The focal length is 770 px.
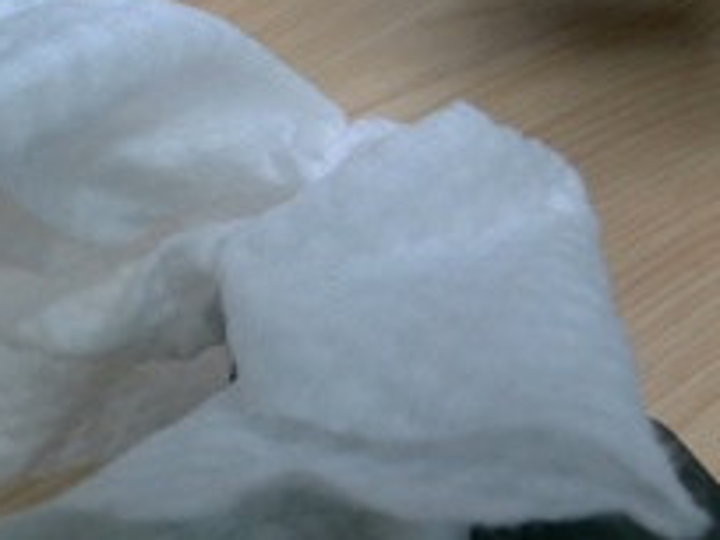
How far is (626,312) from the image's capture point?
13.8cm

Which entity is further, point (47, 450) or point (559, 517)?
point (47, 450)

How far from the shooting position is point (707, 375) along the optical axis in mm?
133

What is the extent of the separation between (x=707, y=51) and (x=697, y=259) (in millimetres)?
56

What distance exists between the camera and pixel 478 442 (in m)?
0.070

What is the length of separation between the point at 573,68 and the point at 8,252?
0.416 ft

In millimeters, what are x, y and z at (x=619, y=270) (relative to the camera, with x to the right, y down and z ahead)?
(47, 0, 143)

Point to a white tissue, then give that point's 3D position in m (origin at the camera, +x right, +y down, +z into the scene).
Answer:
(167,270), at (-0.022, 0.000, 0.084)

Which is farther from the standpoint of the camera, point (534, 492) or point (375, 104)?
point (375, 104)

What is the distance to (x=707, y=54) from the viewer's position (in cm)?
17.2

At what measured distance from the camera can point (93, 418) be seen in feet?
0.322

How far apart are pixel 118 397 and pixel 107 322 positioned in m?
0.016

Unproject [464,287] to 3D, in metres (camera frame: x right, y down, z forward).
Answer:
(0.010, 0.002, 0.079)

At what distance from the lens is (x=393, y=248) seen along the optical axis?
8.1 cm

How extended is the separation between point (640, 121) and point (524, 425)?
0.110m

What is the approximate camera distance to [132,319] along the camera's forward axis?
0.281 feet

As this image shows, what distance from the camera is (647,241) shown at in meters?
0.147

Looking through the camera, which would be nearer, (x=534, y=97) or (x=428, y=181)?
(x=428, y=181)
